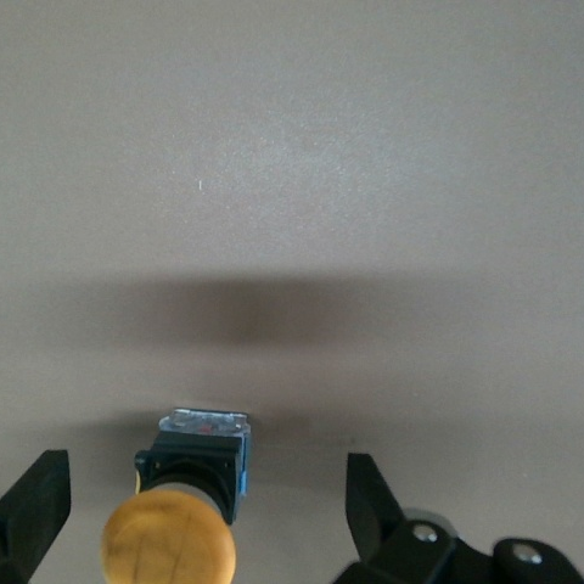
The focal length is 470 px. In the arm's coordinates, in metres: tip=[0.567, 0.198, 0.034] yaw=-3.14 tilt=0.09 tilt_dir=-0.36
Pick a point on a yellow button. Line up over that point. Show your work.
Yellow button: at (181, 505)
Spot straight below the gripper: (212, 465)
Gap right in the image: about -0.005 m
Gap up in the image: about 0.003 m
Image right, in the arm's axes = (cos(yaw), sin(yaw)) = (cos(-3.14), sin(-3.14)) = (-1.000, -0.002)
Image up, in the arm's axes = (-sin(yaw), cos(yaw)) = (0.002, -1.000)
Move = gap right * image right + gap up * image up = -0.005 * (-1.000, -0.002) + 0.003 * (0.002, -1.000) = (0.005, -0.003) m
Goal = tip + move = (0.567, 0.198) + (0.005, -0.003) = (0.572, 0.195) m
Length of the move = sqrt(0.005^2 + (-0.003)^2) = 0.006 m
Lined up to begin with (within 0.02 m)? 0.006 < 0.02, so yes
